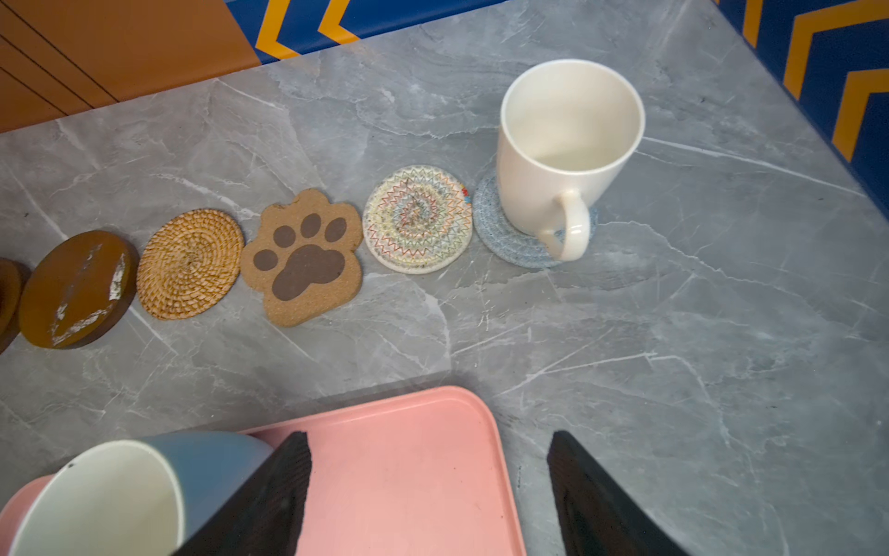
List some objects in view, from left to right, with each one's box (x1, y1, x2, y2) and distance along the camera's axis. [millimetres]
pink tray: [0, 386, 526, 556]; 223 mm
light blue mug: [10, 431, 273, 556]; 182 mm
brown wooden coaster: [19, 230, 138, 349]; 293 mm
round wicker coaster: [137, 209, 244, 320]; 299 mm
paw-shaped cork coaster: [241, 189, 363, 327]; 285 mm
multicolored woven coaster: [363, 165, 472, 274]; 288 mm
blue-gray round coaster: [473, 173, 598, 269]; 279 mm
white mug: [497, 59, 645, 261]; 231 mm

